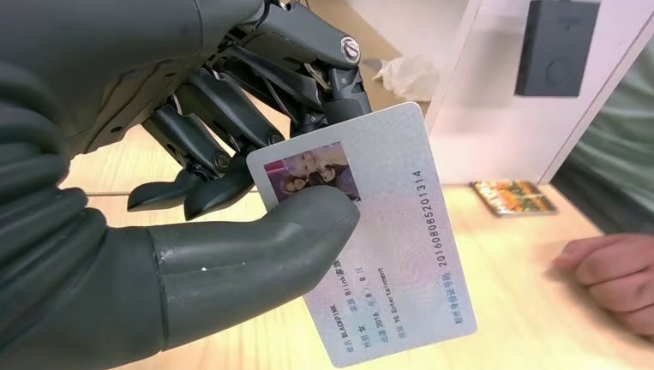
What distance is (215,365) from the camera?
0.681 ft

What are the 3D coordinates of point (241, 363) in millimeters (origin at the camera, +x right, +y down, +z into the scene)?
(-49, 102, 210)

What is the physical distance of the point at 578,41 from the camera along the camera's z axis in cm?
24.2

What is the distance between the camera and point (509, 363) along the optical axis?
22.6 cm

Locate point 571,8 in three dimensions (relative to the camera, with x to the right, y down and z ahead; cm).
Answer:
(15.8, -11.4, 23.5)

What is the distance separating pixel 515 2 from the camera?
10.54 inches

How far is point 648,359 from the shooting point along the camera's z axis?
0.24 m

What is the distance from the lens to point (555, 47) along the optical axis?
0.793 ft

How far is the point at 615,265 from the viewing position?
9.58 inches

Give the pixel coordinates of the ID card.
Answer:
[379, 237]

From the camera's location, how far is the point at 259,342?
221 millimetres
